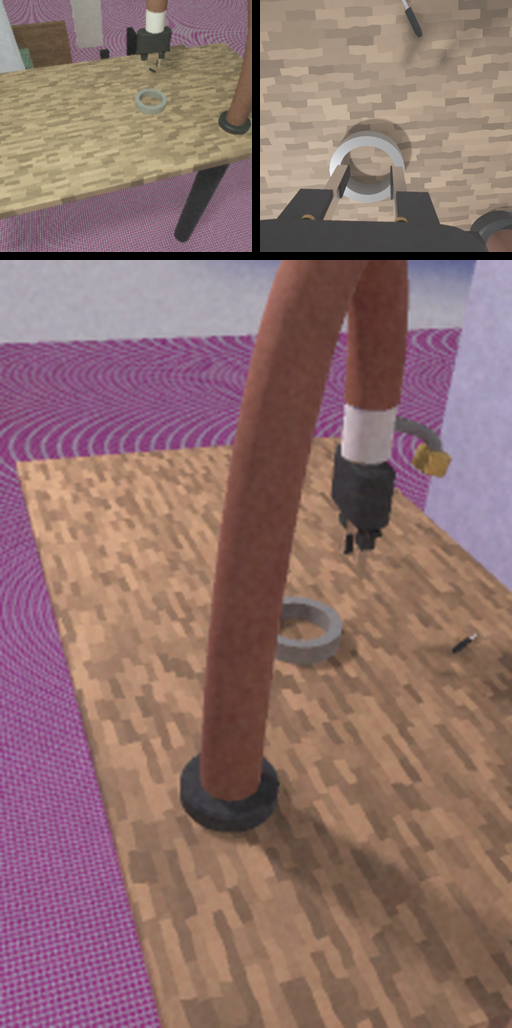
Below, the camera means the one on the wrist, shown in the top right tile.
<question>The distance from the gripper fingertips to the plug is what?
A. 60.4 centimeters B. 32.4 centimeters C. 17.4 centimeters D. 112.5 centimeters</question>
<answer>C.</answer>
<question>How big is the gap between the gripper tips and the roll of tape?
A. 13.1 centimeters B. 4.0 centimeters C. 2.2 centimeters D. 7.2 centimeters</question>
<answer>A.</answer>
